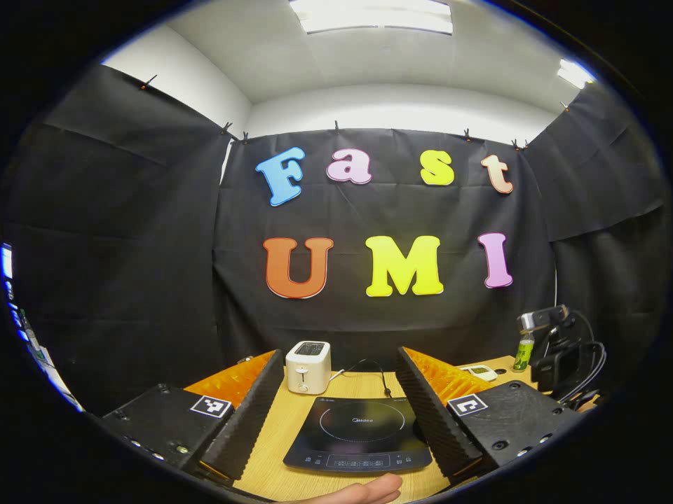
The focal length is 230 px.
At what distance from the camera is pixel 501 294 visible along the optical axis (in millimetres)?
818

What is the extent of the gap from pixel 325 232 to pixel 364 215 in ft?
0.656

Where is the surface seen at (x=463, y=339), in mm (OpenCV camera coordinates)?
(563, 444, 808)

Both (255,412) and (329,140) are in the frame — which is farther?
(329,140)

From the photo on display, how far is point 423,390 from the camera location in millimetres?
85

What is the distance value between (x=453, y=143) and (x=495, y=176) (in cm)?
33.8

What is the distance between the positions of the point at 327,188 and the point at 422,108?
157.4 cm

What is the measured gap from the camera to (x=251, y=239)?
0.974 meters

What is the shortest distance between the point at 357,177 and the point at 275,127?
141.0 cm

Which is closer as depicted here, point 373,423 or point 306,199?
point 373,423

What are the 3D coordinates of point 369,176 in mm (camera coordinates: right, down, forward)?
(162, -427, 1040)

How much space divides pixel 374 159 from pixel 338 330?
949 millimetres

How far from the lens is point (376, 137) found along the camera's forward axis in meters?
1.095

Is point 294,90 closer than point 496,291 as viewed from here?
No

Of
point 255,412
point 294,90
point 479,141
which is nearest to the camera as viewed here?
point 255,412

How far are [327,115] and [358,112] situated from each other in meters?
0.293

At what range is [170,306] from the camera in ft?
2.160

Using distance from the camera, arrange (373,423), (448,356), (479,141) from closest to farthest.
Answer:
1. (373,423)
2. (448,356)
3. (479,141)

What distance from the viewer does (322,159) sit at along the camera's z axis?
1071mm

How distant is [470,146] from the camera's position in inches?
41.87

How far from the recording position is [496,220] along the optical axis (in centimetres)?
92.2

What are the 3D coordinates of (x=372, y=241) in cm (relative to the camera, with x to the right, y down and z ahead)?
(15.8, -5.1, 97.0)

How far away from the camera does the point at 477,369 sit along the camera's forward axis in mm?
598
